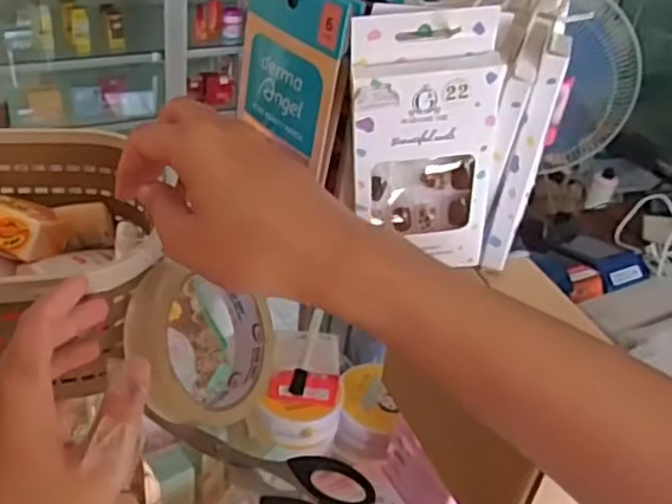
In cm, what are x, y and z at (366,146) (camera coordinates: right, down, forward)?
(1.4, -5.2, 35.8)

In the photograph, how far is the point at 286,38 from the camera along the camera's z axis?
363 millimetres

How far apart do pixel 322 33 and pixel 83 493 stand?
0.227 m

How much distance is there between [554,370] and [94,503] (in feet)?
0.571

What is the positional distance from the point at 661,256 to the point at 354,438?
23.35 inches

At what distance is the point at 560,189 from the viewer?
2.508m

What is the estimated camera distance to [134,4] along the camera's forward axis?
2.048 metres

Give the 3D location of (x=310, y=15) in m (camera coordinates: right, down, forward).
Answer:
(-0.013, -0.113, 0.345)

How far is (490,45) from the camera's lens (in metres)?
0.347

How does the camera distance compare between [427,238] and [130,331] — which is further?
[427,238]

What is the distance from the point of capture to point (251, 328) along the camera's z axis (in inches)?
16.92

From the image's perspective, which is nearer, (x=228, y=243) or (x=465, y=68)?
(x=228, y=243)

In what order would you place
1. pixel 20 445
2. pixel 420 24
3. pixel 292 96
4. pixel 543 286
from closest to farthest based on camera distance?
pixel 20 445
pixel 420 24
pixel 292 96
pixel 543 286

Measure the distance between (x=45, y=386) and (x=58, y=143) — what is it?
242mm

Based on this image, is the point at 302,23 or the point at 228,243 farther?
the point at 302,23

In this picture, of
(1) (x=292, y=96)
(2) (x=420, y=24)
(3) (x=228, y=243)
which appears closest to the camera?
(3) (x=228, y=243)

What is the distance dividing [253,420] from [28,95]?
236.3 cm

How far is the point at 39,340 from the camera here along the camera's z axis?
28.6cm

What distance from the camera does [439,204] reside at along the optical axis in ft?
1.284

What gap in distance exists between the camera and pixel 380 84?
1.110ft

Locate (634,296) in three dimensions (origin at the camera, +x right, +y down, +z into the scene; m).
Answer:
(0.305, 0.046, 0.785)

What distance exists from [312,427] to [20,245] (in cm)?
30.7

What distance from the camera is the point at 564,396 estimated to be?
0.258 metres
